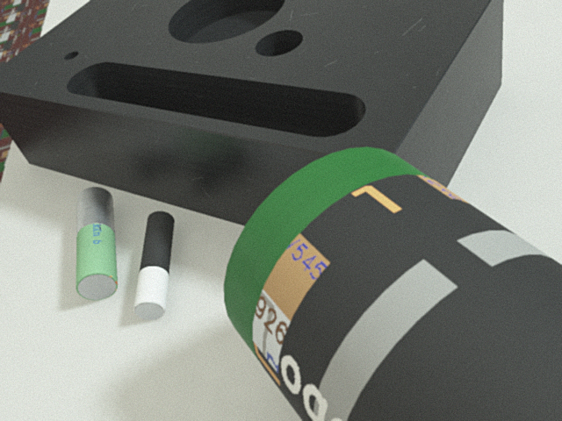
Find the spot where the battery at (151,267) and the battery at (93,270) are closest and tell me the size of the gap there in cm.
0.8
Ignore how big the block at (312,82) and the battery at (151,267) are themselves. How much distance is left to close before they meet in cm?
0.9
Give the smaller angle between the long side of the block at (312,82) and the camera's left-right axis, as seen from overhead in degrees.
31
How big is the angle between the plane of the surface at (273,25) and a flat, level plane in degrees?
0
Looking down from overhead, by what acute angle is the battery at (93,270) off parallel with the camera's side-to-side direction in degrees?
76
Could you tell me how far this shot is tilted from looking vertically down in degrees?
47
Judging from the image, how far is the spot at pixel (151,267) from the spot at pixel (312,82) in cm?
8.4
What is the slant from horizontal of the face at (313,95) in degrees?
90
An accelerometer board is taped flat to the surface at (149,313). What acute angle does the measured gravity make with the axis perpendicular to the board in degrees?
90
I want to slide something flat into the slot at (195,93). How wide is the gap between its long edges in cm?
2.3
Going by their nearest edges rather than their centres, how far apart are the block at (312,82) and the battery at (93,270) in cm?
0.8
